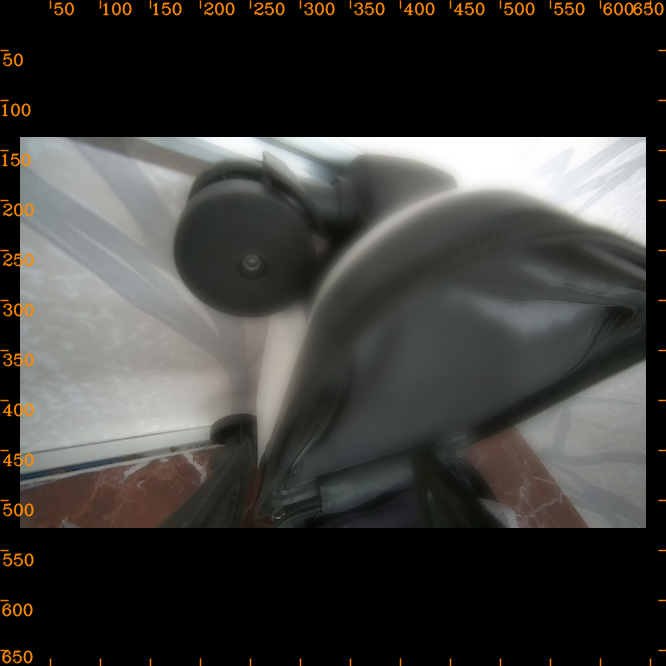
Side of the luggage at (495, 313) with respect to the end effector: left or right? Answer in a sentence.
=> It's right for the luggage at (495, 313).
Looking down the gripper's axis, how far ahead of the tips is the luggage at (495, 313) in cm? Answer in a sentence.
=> It's 5.0 centimeters.
